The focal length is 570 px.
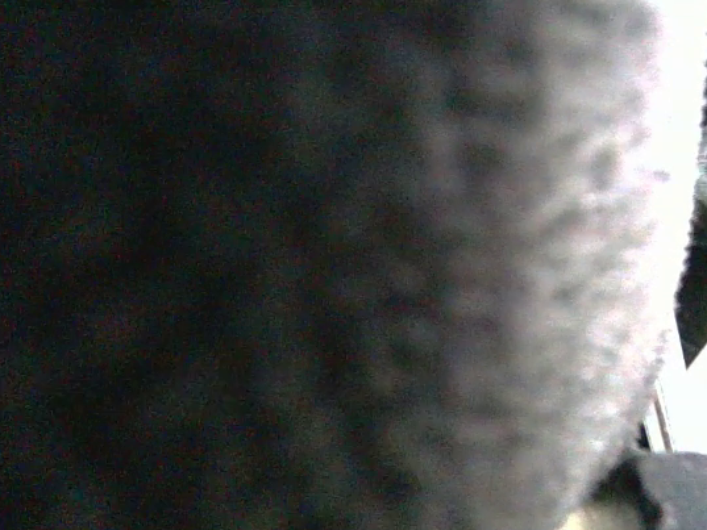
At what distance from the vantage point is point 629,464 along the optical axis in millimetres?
38

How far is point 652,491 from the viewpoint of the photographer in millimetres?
37

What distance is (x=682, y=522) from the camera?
0.113ft

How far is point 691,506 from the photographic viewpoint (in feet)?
0.110

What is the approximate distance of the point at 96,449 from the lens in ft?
0.130
